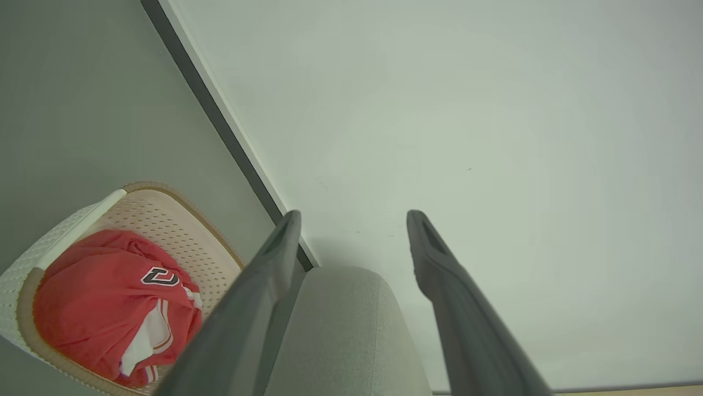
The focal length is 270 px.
Taking depth into account, pixel (93, 145) and pixel (464, 252) are 90.6 centimeters apart.
Taking depth into account, pixel (293, 351) and pixel (384, 214) are 45.7 centimeters apart.
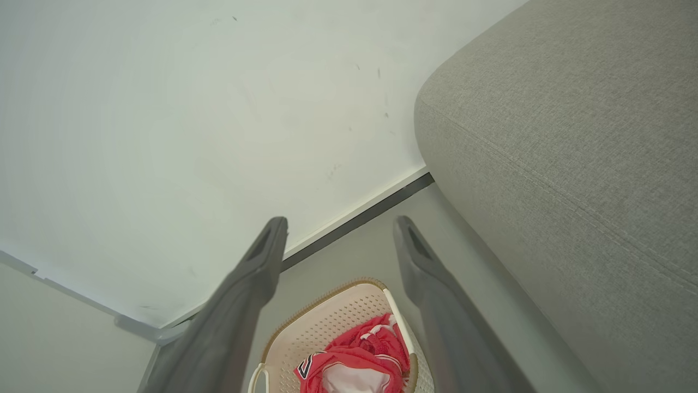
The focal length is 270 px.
Taking depth into account, pixel (127, 24) and pixel (395, 327) are 78.2 centimeters apart.
Taking depth into account, pixel (253, 161) and pixel (453, 39) are 57.5 centimeters apart.
